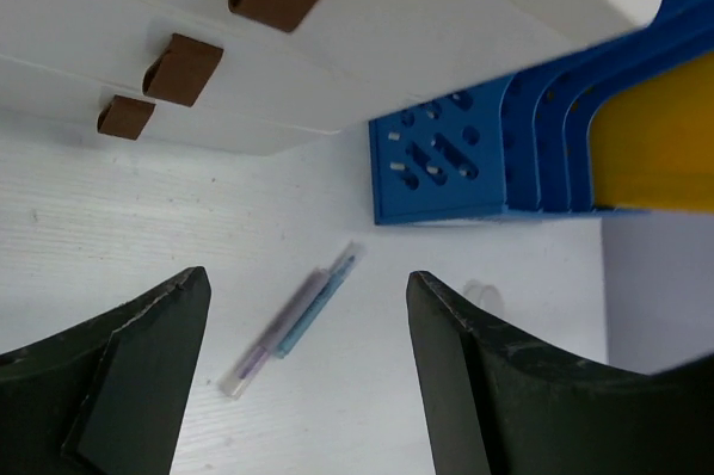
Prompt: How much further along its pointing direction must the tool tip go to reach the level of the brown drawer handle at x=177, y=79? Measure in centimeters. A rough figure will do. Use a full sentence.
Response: The remaining forward travel before the fingers are even with the brown drawer handle at x=177, y=79 is 8 centimeters.

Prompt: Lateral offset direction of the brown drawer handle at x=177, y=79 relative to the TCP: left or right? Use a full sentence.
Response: Aligning the TCP with the brown drawer handle at x=177, y=79 requires a shift to the left.

